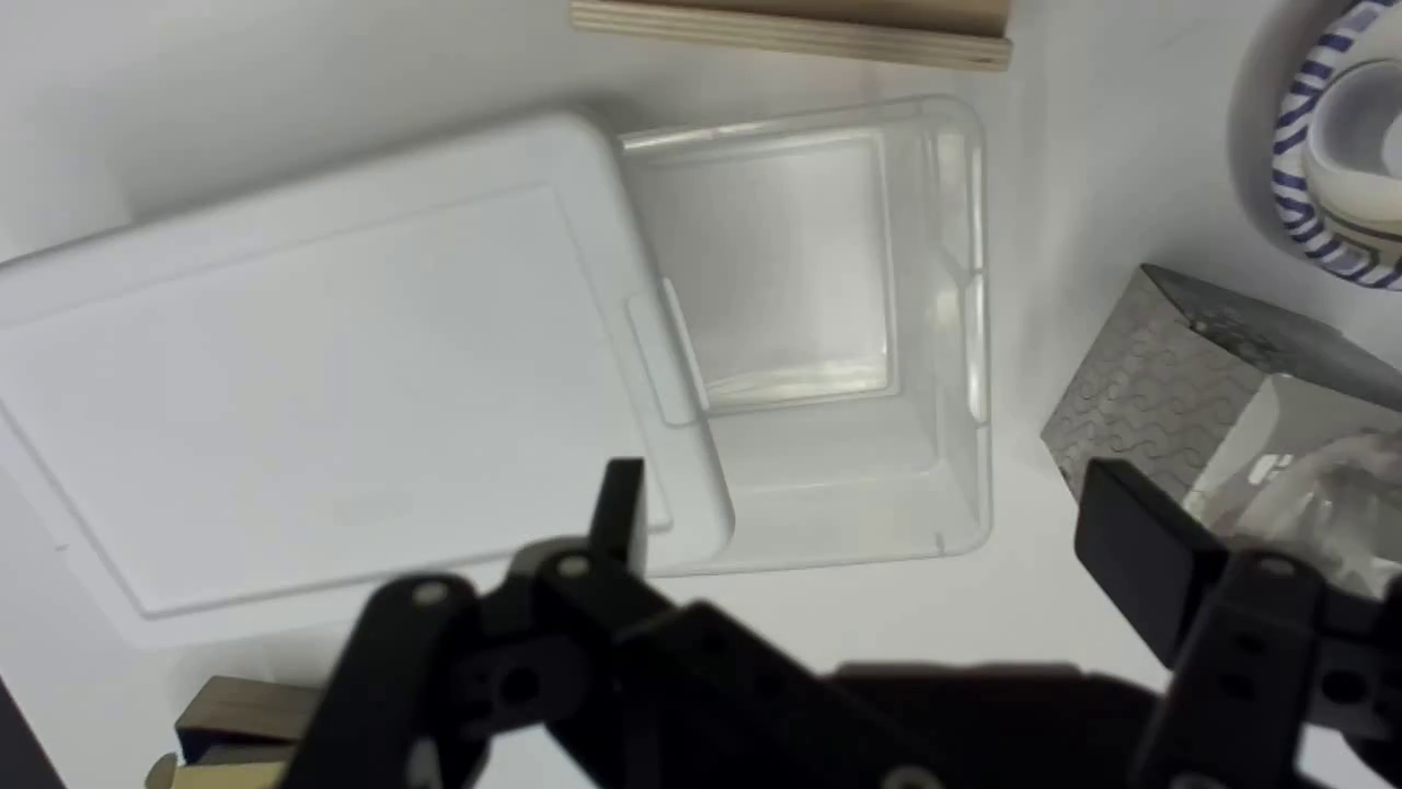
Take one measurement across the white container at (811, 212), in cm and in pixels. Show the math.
Real span ≈ 25.5 cm
Edge pixels: (799, 117), (848, 562)
Span in the image = √((848 − 799)² + (562 − 117)²) = 448 px
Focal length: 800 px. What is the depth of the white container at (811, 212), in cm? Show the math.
Depth = focal length × real span / span in the image = 800 × 25.5 / 448 = 45.5 cm
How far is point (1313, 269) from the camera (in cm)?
40.6
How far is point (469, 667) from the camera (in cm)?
10.9
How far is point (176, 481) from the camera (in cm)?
38.5
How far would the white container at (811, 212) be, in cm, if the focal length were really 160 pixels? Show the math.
Depth = focal length × real span / span in the image = 160 × 25.5 / 448 = 9.1 cm
